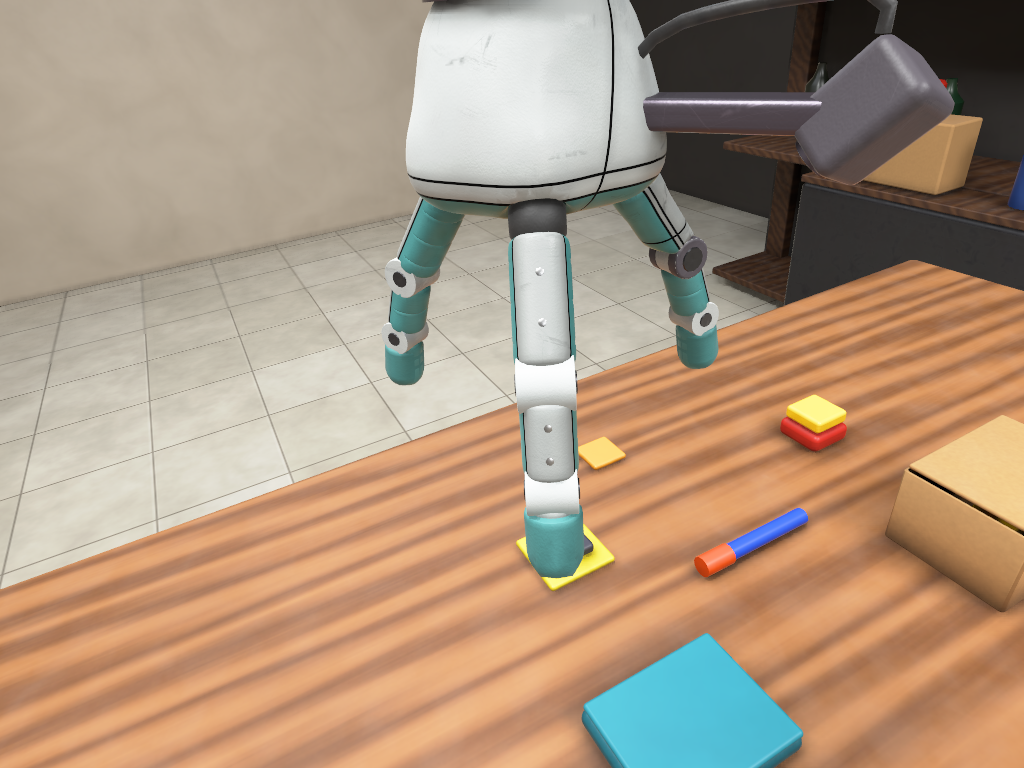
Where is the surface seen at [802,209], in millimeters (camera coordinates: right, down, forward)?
(1036, -623, 2266)

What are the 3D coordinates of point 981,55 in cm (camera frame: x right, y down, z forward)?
(156.1, -109.2, 211.2)

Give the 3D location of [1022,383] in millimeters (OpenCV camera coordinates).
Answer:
(718, -1, 893)

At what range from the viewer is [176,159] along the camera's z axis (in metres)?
3.679

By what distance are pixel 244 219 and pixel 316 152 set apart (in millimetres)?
619

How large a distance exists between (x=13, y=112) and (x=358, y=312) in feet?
6.849

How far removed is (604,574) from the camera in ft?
2.179

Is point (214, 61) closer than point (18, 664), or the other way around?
point (18, 664)

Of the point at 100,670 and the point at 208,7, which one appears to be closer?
the point at 100,670

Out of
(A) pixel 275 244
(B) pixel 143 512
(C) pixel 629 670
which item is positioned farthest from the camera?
(A) pixel 275 244

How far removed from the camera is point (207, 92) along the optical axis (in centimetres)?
361.0

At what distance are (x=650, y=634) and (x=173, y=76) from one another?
402.1 cm

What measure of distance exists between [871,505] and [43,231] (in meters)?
4.235

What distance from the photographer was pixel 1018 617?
22.93 inches

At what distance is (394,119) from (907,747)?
169.75 inches

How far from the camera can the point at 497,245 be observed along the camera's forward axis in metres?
3.782

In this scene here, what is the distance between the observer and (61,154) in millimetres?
3422

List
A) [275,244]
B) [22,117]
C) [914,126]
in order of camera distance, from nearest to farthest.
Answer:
1. [914,126]
2. [22,117]
3. [275,244]

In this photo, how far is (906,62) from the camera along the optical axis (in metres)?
0.125

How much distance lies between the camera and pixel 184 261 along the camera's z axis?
393.0 cm

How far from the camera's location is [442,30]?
0.154m

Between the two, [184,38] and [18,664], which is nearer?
[18,664]

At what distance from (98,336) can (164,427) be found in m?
1.132
